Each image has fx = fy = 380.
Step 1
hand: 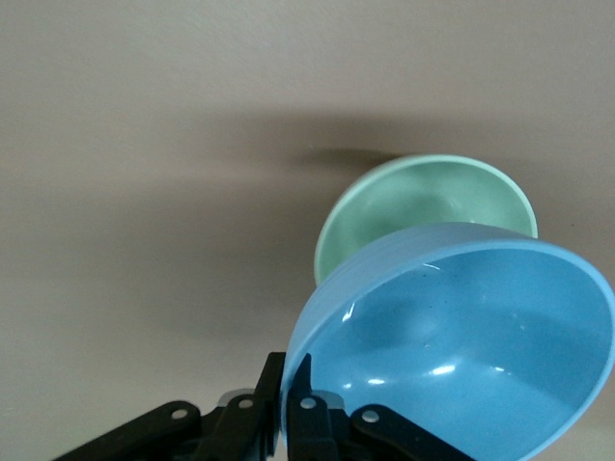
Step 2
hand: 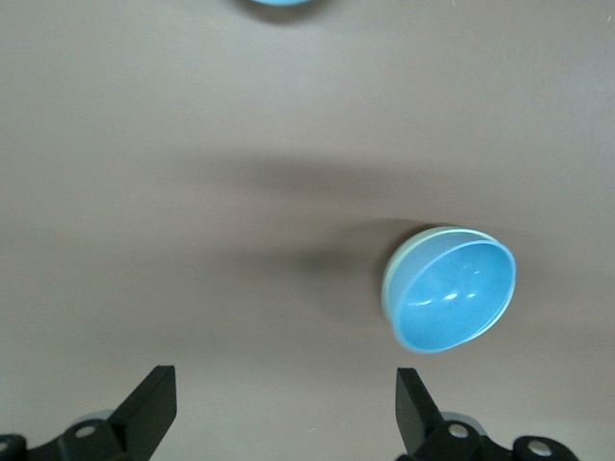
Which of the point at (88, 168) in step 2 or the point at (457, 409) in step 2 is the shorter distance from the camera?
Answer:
the point at (88, 168) in step 2
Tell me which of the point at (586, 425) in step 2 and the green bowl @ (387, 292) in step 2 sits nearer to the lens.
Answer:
The closer one is the green bowl @ (387, 292) in step 2.
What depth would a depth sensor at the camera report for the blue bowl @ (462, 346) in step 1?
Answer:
Approximately 0.173 meters.
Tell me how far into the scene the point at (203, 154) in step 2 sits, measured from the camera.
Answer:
I'd estimate 0.369 meters.
